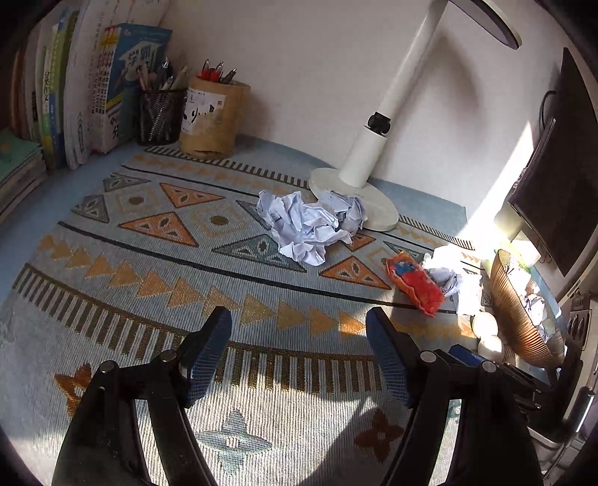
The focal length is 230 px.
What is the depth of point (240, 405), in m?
0.110
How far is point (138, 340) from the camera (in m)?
0.113
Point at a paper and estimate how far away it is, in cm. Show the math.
Location: (304, 228)
Edge pixels: (308, 264), (311, 203)
Size in pixels = sqrt((311 - 308)**2 + (264 - 203)**2) = 61 px
Actual size ~ 5.5 cm
Depth = focal length * actual size / size in pixels = 230 * 5.5 / 61 = 20.7 cm
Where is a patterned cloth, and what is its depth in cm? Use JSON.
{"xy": [171, 240], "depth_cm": 18.1}
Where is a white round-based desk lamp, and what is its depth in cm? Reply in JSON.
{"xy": [347, 181], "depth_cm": 36.0}
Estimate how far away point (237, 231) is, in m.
0.219
